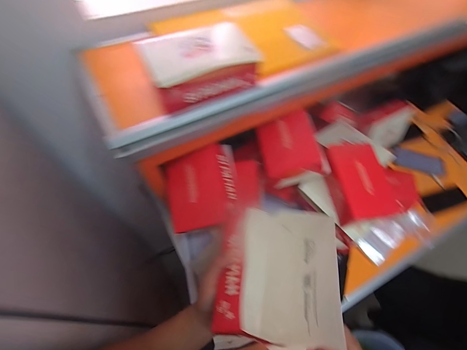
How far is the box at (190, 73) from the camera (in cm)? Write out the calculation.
Endpoints: (151, 79), (254, 46)
Actual size ~ 18.5 cm
Size in pixels = sqrt((254 - 151)**2 + (79 - 46)**2) = 108 px
Focal length ~ 240 px
Distance = focal length * actual size / size in pixels = 240 * 18.5 / 108 = 41.1 cm
